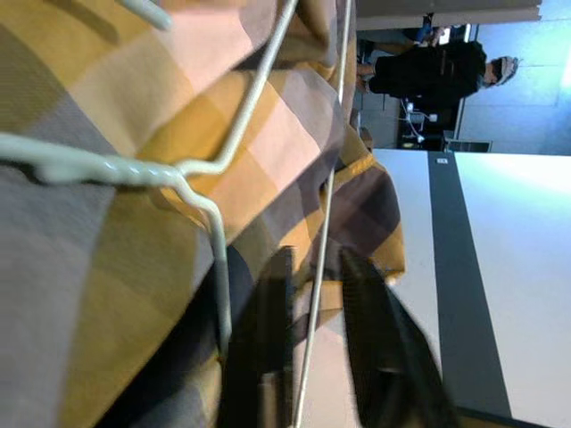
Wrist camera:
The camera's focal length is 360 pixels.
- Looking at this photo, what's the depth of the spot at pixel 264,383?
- 6.8 centimetres
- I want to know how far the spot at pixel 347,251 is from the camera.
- 10.4 centimetres
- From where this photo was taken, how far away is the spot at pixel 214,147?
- 10.3 centimetres
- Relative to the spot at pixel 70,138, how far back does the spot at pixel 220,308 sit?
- 3.9 centimetres
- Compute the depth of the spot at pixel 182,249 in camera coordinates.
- 9.2 centimetres
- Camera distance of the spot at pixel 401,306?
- 8.5 centimetres
